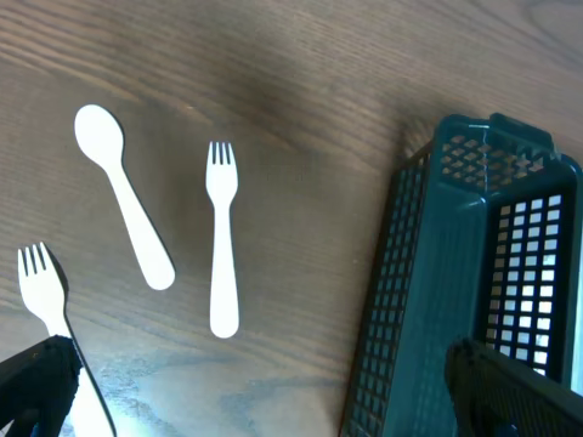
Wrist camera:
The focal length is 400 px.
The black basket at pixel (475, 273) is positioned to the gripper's right.
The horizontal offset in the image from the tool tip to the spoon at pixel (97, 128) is 130 mm to the left.
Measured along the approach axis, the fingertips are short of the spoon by 247 mm.
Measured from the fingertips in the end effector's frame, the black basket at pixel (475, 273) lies 198 mm to the right, 130 mm down and 230 mm forward.
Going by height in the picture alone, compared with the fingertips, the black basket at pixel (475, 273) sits higher.
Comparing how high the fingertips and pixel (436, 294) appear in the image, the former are lower.
